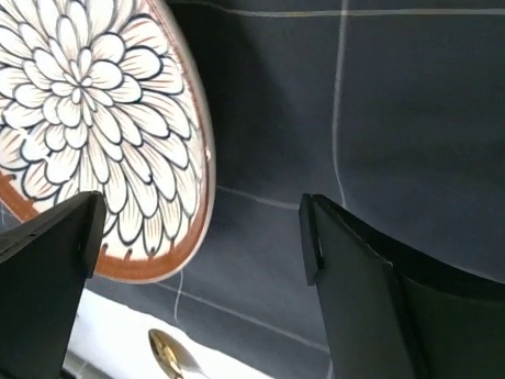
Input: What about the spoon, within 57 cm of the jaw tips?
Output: yes
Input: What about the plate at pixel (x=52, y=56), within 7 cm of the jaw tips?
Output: no
